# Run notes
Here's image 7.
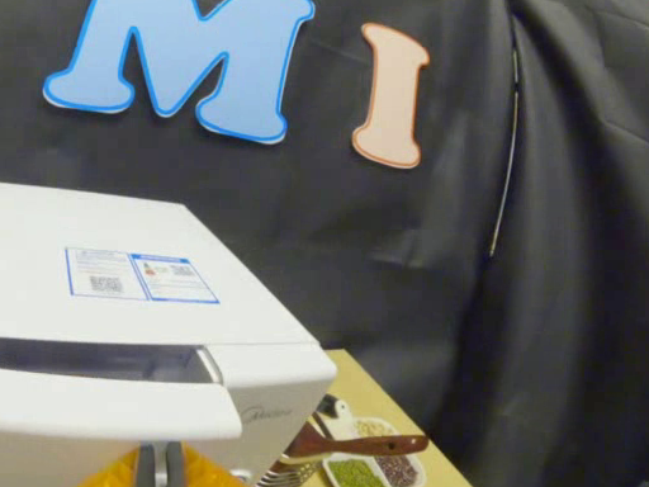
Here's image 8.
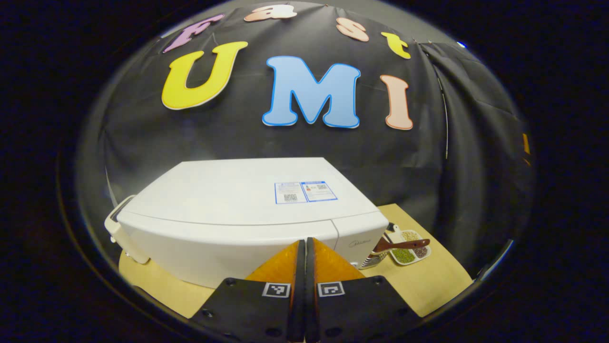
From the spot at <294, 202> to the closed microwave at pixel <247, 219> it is 68 mm.
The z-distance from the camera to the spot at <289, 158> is 374 mm.
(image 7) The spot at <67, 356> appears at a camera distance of 145 mm.
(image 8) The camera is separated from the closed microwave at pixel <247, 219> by 160 mm.
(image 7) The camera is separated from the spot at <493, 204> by 904 mm.
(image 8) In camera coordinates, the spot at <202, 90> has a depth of 348 mm.
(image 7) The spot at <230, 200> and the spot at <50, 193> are 315 mm apart.
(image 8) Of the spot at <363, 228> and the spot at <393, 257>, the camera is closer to the spot at <363, 228>.
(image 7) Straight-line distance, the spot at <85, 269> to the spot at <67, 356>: 77 mm.
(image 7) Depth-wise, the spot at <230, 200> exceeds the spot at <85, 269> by 396 mm.
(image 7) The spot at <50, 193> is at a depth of 301 mm.
